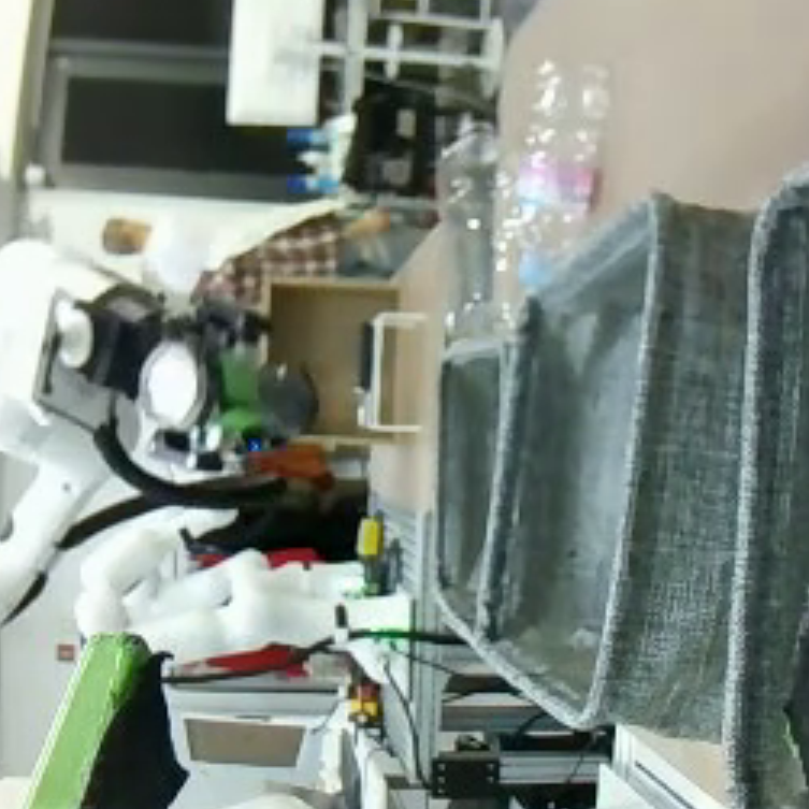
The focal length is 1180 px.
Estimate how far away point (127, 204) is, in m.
5.975
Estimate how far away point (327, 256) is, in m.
5.163
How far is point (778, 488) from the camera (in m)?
0.380
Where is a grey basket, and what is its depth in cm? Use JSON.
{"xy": [646, 510], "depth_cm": 43.1}
